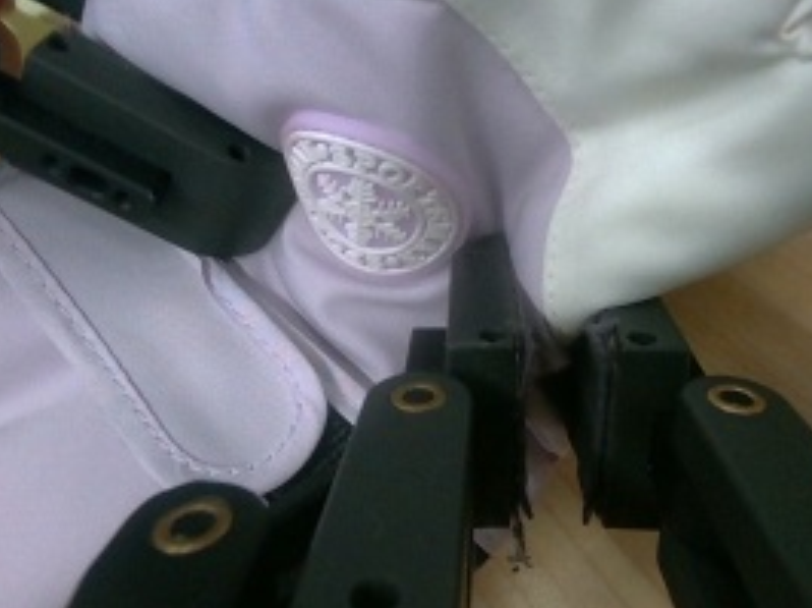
1. From the camera's view, does putting your hand on the left side of the round embossed badge and pushing move the round embossed badge toward the glove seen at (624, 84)?
yes
2. A gripper sweeps horizontally across the image from the right edge to the left edge. Which does it pass first, the round embossed badge or the glove?
the glove
